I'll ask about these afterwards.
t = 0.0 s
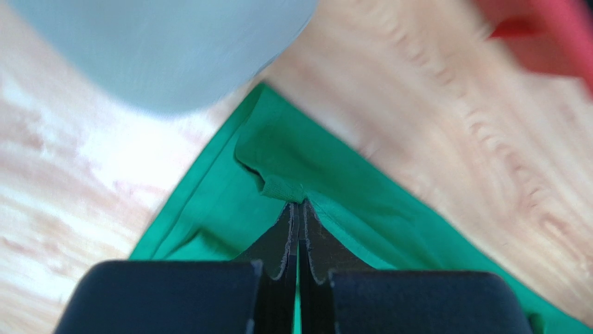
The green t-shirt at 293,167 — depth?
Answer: 241 millimeters
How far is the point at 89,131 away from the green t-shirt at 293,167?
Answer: 145 millimeters
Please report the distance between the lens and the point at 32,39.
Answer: 179 millimeters
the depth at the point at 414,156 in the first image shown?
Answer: 265 millimeters
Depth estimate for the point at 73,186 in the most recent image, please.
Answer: 212 millimeters
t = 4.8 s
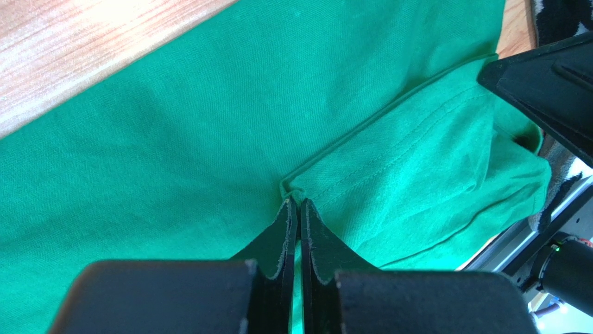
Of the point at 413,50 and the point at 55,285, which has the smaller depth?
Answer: The point at 55,285
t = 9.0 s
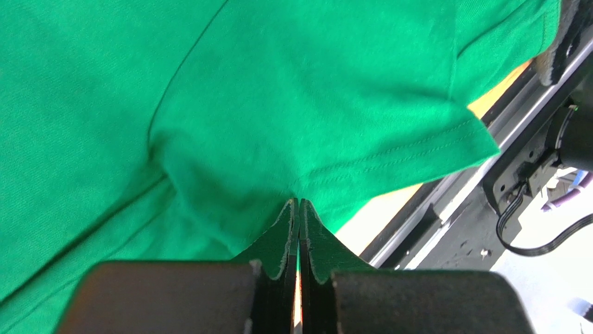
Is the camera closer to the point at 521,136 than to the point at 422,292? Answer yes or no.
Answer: No
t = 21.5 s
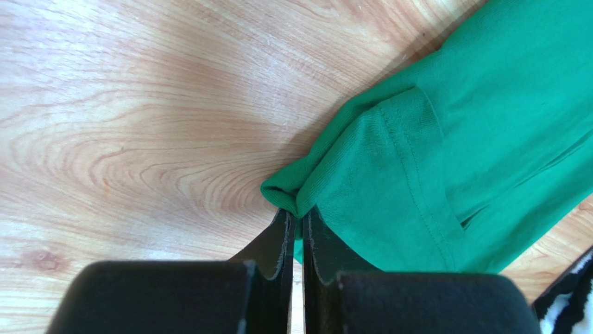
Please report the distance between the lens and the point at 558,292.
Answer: 398 millimeters
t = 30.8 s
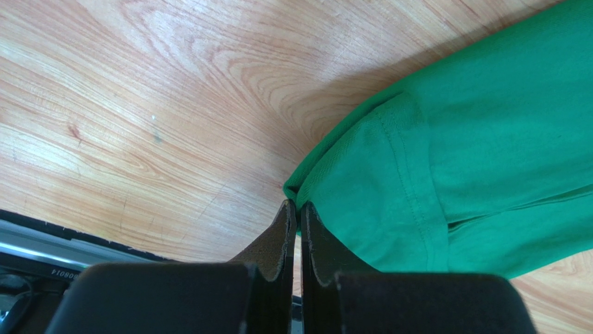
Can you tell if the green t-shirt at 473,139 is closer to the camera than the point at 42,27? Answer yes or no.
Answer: No
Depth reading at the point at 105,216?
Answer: 210 millimeters
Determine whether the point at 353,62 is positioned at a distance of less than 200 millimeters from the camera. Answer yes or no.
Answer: Yes
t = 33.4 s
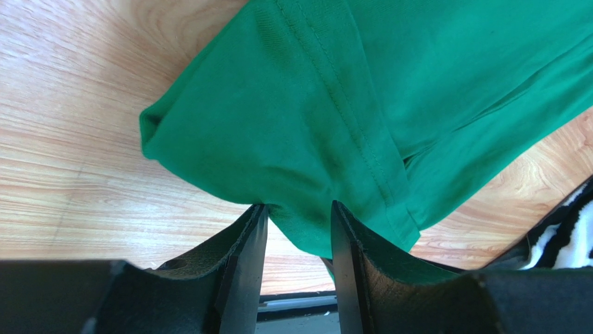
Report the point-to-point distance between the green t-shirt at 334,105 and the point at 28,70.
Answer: 118 millimeters
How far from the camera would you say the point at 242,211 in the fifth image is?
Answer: 216 millimeters
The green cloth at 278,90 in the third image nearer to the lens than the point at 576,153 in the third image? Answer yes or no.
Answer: Yes
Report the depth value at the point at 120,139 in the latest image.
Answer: 122 millimeters
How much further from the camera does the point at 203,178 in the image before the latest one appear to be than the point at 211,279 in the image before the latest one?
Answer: 163 millimeters
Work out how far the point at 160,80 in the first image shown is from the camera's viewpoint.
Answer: 190 millimeters
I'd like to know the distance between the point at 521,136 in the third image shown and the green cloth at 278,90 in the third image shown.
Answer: 232 millimeters
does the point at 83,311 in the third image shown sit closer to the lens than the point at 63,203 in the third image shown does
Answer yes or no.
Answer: Yes
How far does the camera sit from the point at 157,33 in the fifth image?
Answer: 139 millimeters
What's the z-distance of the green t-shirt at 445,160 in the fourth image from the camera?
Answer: 174 millimeters
